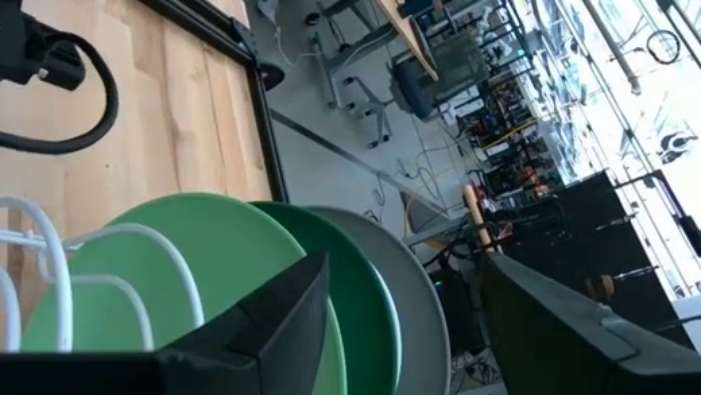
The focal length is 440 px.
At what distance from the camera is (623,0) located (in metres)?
3.585

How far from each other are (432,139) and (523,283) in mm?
4772

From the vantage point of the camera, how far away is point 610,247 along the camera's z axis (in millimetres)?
2719

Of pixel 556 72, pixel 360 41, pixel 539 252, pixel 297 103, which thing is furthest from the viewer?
pixel 556 72

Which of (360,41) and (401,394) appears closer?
(401,394)

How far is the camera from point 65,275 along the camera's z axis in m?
0.186

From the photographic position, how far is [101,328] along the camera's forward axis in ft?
0.873

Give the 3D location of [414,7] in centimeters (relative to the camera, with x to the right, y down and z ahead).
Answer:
(43.3, -128.2, 289.1)

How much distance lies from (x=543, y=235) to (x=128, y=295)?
97.43 inches

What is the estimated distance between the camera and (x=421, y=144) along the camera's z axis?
15.837ft

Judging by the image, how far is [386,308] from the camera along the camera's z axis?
321 mm

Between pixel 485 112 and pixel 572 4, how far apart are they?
1282 mm

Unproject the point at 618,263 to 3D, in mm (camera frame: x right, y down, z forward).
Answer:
(1674, 413, 2662)

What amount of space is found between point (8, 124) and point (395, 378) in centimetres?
38.5

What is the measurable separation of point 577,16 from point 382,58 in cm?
193.7

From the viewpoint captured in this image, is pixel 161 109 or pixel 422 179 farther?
pixel 422 179

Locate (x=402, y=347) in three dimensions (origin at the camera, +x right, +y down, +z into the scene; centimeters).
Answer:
(4.3, 12.2, 35.6)

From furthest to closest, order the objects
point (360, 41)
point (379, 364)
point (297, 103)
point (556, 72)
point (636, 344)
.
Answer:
point (556, 72), point (360, 41), point (297, 103), point (379, 364), point (636, 344)

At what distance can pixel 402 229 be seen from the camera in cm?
348.4

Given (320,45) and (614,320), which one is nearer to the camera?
(614,320)

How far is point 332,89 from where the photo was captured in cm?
333.3

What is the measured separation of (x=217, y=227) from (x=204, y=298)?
4.5 cm

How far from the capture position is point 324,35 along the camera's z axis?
3.609m
